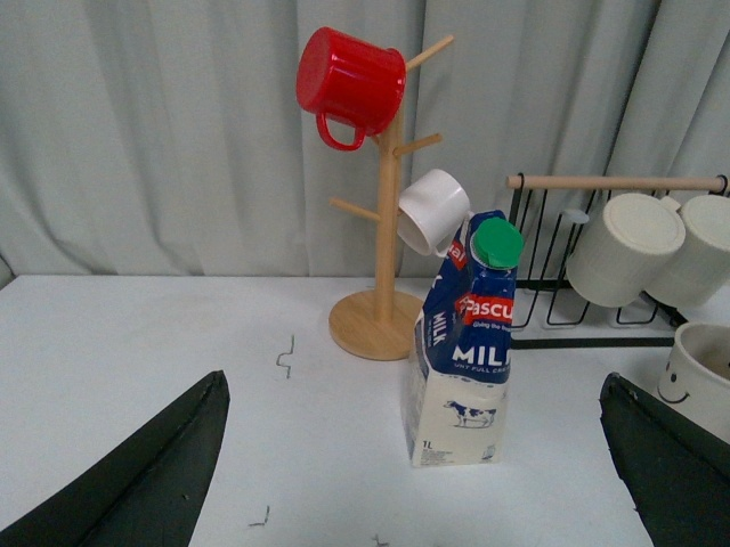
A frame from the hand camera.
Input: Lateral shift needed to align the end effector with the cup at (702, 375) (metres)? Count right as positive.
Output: +0.257
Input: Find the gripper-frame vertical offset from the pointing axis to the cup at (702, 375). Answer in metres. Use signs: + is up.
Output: -0.173
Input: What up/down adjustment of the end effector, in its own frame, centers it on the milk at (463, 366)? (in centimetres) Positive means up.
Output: -13.0
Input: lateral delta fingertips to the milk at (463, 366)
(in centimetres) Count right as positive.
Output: +5.7
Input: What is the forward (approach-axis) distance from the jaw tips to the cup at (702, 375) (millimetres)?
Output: 193
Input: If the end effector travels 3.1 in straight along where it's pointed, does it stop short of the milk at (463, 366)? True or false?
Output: true
